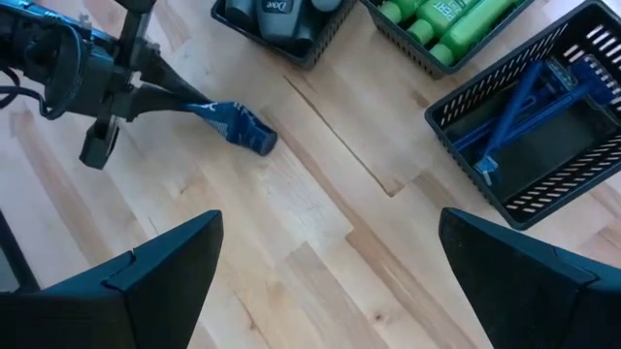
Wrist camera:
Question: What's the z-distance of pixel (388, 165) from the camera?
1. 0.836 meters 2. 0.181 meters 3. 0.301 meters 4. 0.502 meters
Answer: 3.

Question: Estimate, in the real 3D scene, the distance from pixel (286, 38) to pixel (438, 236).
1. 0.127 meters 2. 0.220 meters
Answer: 2.

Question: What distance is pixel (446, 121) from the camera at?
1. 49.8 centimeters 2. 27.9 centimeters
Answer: 2.

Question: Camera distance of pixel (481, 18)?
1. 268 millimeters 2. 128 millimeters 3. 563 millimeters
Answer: 1.

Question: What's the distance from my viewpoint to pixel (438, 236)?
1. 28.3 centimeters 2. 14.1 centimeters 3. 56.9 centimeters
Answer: 1.

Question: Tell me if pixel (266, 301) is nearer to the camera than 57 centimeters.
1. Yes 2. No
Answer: 1.

